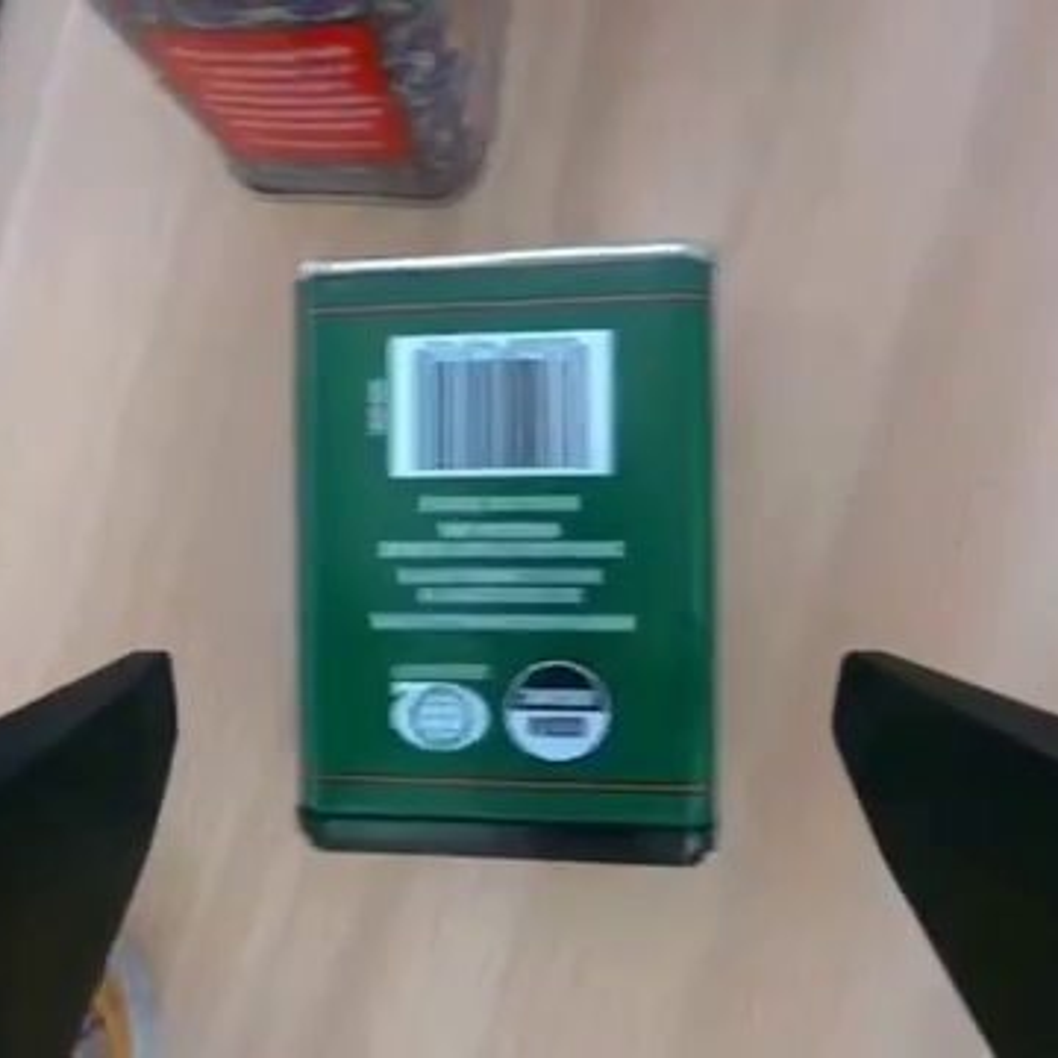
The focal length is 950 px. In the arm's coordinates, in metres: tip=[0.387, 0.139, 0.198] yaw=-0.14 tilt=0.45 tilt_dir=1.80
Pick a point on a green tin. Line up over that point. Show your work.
Green tin: pixel (509, 545)
Where the gripper would land: (494, 692)
Gap right in the picture ~ 0.002 m
Gap up in the picture ~ 0.020 m
Picture right, in the arm's axes = (cos(yaw), sin(yaw)) = (cos(-0.14), sin(-0.14)) = (0.990, -0.140)
Picture up, in the arm's axes = (-sin(yaw), cos(yaw)) = (0.140, 0.990)
Move = gap right * picture right + gap up * picture up = 0.002 * (0.990, -0.140) + 0.020 * (0.140, 0.990) = (0.005, 0.020) m
New position = tip + move = (0.387, 0.139) + (0.005, 0.020) = (0.392, 0.159) m
Length of the move = sqrt(0.005**2 + 0.020**2) = 0.021 m
Lined up already (within 0.02 m)? 0.021 >= 0.02, so no
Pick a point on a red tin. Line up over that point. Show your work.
Red tin: pixel (315, 86)
Where the gripper would land: (494, 692)
Gap right in the picture ~ -0.020 m
Gap up in the picture ~ 0.075 m
Picture right, in the arm's axes = (cos(yaw), sin(yaw)) = (cos(-0.14), sin(-0.14)) = (0.990, -0.140)
Picture up, in the arm's axes = (-sin(yaw), cos(yaw)) = (0.140, 0.990)
Move = gap right * picture right + gap up * picture up = -0.020 * (0.990, -0.140) + 0.075 * (0.140, 0.990) = (-0.009, 0.077) m
New position = tip + move = (0.387, 0.139) + (-0.009, 0.077) = (0.378, 0.216) m
Length of the move = sqrt((-0.009)**2 + 0.077**2) = 0.078 m
Lined up already (within 0.02 m)? 0.078 >= 0.02, so no
